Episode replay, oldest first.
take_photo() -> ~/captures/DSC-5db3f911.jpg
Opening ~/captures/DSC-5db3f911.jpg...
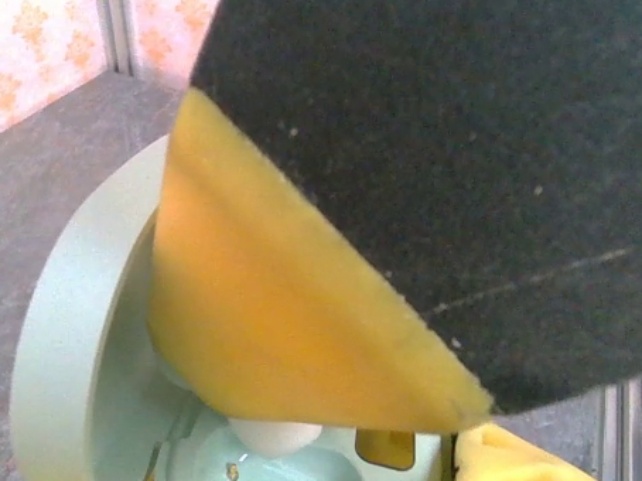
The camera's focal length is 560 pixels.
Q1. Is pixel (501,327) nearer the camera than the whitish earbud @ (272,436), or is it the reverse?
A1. pixel (501,327)

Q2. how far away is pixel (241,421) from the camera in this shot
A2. roughly 7.1 cm

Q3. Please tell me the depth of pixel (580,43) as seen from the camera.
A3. roughly 3.2 cm

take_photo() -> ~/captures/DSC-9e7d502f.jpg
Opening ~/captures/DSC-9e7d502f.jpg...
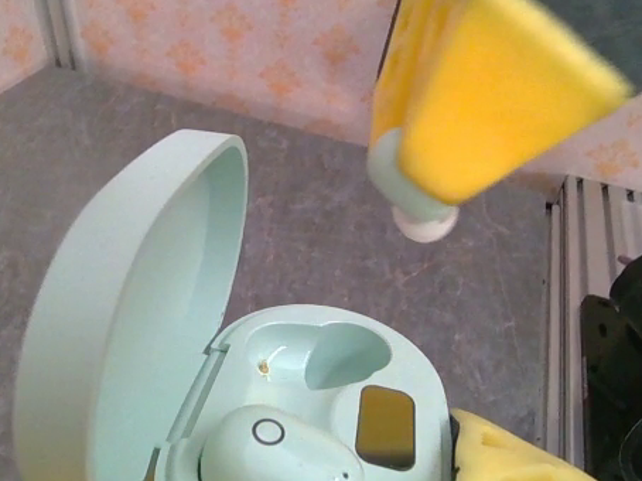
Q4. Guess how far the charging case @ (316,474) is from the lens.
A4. roughly 6.5 cm

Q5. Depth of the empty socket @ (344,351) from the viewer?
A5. roughly 10.3 cm

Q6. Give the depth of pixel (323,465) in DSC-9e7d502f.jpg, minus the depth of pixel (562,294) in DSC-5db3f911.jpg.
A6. 2.8 cm

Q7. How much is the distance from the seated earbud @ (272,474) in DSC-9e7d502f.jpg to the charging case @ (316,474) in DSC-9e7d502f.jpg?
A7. roughly 0.5 cm

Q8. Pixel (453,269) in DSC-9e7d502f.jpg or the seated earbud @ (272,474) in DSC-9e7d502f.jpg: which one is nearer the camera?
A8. the seated earbud @ (272,474) in DSC-9e7d502f.jpg

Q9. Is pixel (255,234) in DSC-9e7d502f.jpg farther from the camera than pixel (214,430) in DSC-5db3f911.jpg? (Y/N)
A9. Y

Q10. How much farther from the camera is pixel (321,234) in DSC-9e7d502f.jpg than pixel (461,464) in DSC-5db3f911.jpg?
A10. 50.7 cm

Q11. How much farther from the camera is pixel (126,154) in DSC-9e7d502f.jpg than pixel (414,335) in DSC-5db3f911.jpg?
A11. 60.3 cm

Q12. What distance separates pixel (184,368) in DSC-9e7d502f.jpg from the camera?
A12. roughly 8.7 cm

